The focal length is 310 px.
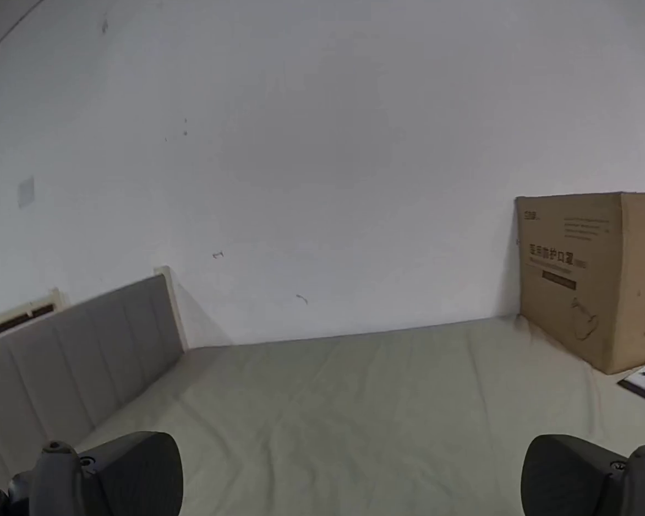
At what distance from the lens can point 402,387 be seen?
30.07 inches

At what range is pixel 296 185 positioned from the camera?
1.214 m

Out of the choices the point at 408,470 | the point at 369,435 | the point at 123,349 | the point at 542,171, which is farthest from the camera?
the point at 542,171

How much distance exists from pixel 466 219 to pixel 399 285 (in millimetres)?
380

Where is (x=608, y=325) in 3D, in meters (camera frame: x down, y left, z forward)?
(0.162, -0.755, 0.580)

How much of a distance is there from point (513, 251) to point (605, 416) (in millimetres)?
826

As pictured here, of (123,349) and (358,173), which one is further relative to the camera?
(358,173)

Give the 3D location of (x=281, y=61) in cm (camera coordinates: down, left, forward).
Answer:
(-81.9, 18.6, 115.0)

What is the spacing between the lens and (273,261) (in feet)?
4.139

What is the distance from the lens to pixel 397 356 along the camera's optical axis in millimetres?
962

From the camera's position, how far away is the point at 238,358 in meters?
1.132

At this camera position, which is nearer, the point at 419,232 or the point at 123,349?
the point at 123,349

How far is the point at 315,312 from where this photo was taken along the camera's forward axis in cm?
126.6

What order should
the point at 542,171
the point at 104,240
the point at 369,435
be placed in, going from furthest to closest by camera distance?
the point at 104,240 > the point at 542,171 > the point at 369,435

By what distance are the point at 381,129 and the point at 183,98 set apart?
87.5 centimetres

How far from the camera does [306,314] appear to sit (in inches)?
50.04

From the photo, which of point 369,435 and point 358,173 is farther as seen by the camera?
point 358,173

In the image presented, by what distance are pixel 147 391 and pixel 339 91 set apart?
4.327ft

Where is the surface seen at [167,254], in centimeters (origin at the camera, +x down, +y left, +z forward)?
(-2.6, 70.2, 131.2)

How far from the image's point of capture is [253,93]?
3.876 ft

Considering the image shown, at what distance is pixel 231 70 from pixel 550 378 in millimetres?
1597

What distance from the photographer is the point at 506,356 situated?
0.813 m

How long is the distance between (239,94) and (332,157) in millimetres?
487
